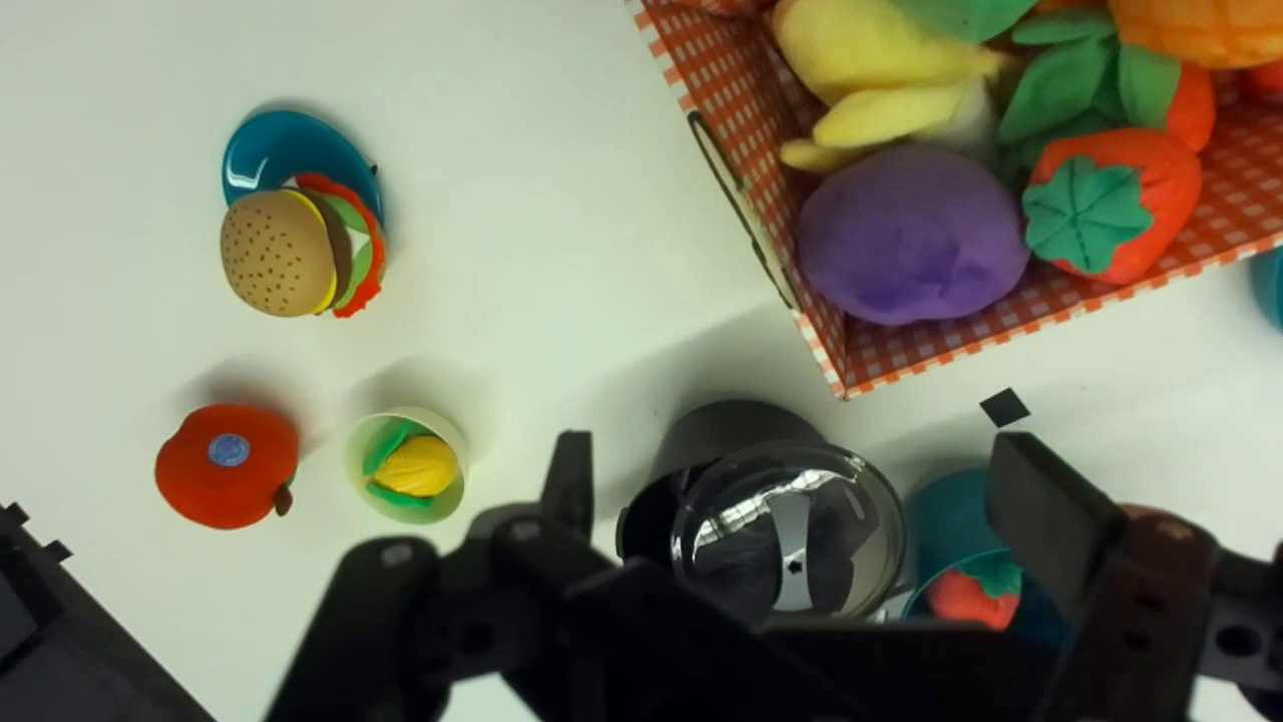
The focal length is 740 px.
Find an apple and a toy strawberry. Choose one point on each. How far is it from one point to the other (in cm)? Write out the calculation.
Apple: at (229, 471), depth ≈ 44.0 cm
Toy strawberry: at (971, 601), depth ≈ 39.1 cm
Offset in the image plane ≈ 42.7 cm
Depth offset = 44.0 - 39.1 = 4.9 cm
Distance = √(offset in the image plane² + depth offset²) = √(42.7² + 4.9²) = 43.0 cm
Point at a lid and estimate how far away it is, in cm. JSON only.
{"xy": [791, 532], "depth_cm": 33.8}
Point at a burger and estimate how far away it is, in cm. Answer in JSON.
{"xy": [282, 255], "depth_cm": 36.0}
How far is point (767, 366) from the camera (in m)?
0.410
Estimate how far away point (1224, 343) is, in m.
0.359
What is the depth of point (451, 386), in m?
0.458
